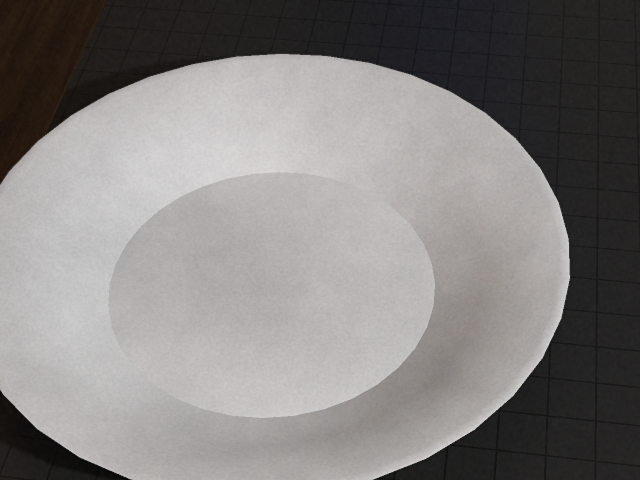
Question: What is the depth value of the plate located at (x=274, y=272)? In centimeters, please.
Answer: 39.6 cm.

Question: What's the depth of the spot at pixel (x=332, y=210) in this frame? In centimeters, please.
Answer: 41.5 cm.

Question: The spot at pixel (x=374, y=400) — depth? In centimeters, please.
Answer: 35.8 cm.

Question: How distant is the plate located at (x=274, y=272) from the spot at pixel (x=194, y=226)? In centimeters, please.
Answer: 3.4 cm.

